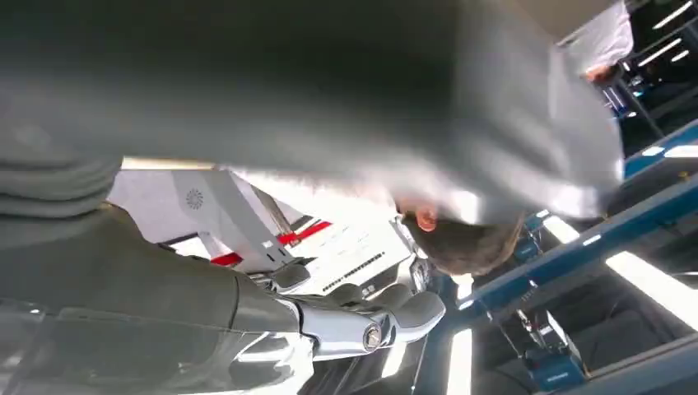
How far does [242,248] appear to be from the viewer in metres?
1.597

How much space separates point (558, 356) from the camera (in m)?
2.121

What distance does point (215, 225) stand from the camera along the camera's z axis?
64.32 inches

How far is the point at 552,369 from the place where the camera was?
2.108 meters

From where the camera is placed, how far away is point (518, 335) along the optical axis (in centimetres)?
238.4
